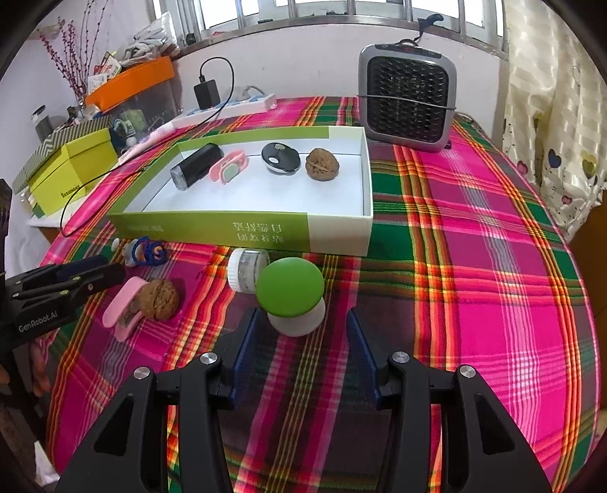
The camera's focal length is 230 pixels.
Operator: What's the walnut's width (millimetres)? Just the number.
Robot: 32
Operator: Please compare the pink clip and the grey fan heater and say which is nearer to the camera.
Robot: pink clip
Operator: dist the round black-and-white gadget located at (x=281, y=158) to the green-and-white box lid located at (x=243, y=228) (millimetres)? Just the number.
Robot: 102
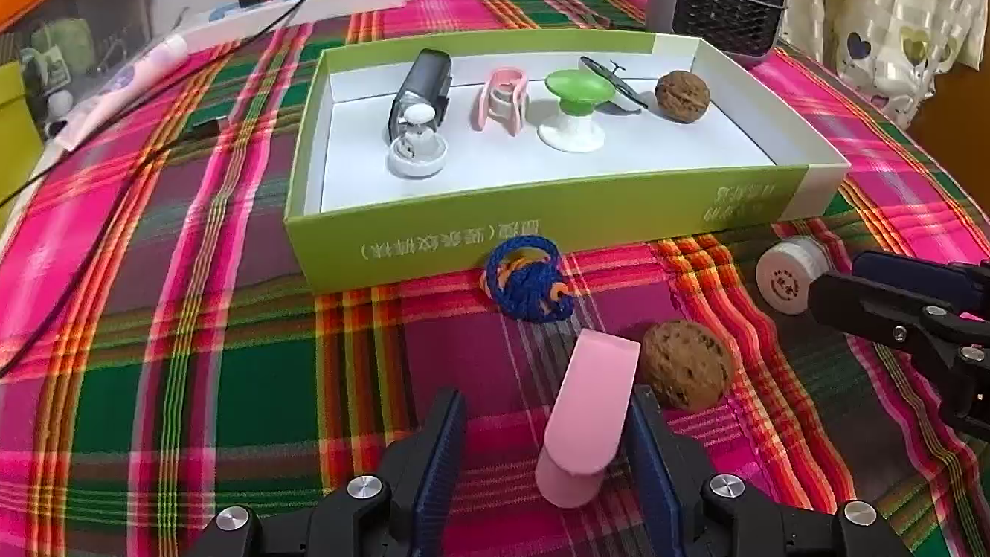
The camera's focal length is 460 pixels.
Operator: What's the long pink plastic clip's width (millimetres)? Just the number.
Robot: 18
Operator: Please compare the green cardboard box and the long pink plastic clip and say which is nearer to the camera.
Robot: long pink plastic clip
Operator: dist the green cardboard box located at (x=544, y=222) to the long pink plastic clip located at (x=587, y=419) (millimetres)? Just the number.
Robot: 70
